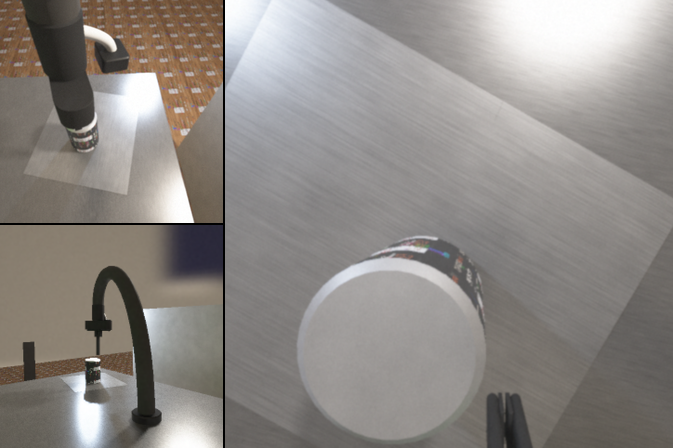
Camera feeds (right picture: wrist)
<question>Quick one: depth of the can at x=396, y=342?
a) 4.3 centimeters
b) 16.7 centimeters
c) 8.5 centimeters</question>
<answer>b)</answer>
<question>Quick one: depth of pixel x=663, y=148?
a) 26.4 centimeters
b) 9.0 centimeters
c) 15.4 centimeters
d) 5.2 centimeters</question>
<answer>a)</answer>
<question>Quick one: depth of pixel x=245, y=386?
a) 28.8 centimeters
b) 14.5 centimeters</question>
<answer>a)</answer>
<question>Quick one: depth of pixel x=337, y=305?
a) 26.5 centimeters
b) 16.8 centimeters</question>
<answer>b)</answer>
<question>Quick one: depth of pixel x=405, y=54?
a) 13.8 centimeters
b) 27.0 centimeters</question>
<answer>b)</answer>
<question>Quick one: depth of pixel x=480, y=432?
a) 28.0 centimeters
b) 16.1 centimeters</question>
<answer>a)</answer>
